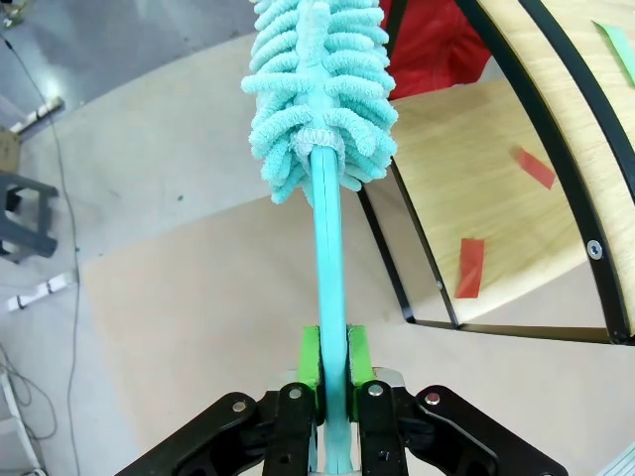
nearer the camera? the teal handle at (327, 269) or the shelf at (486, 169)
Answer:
Going with the teal handle.
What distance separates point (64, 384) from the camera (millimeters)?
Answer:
Around 1205 mm.
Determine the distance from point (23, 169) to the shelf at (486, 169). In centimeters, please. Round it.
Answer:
They're about 208 cm apart.
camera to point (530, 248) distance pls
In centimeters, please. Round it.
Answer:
Its depth is about 28 cm.
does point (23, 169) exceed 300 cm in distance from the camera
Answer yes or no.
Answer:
No
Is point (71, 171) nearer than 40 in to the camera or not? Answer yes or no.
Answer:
No
